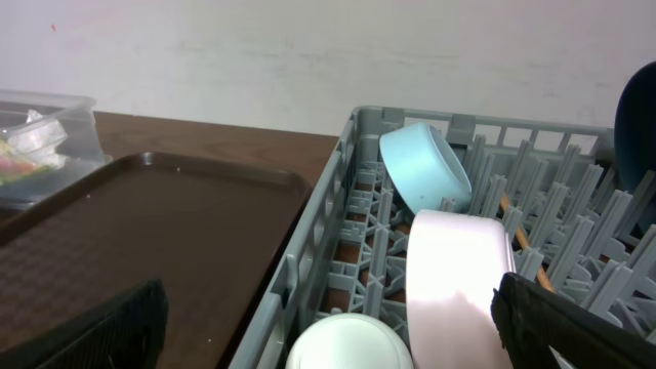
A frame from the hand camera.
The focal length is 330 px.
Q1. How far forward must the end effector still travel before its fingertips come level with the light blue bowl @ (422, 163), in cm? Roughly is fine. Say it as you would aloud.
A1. Twenty-two centimetres

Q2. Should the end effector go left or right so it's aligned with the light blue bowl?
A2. Right

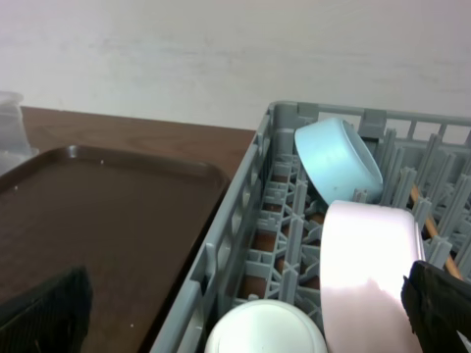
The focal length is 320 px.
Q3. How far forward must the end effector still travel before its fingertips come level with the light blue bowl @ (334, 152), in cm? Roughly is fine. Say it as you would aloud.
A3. Twenty-three centimetres

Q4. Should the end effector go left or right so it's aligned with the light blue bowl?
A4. Right

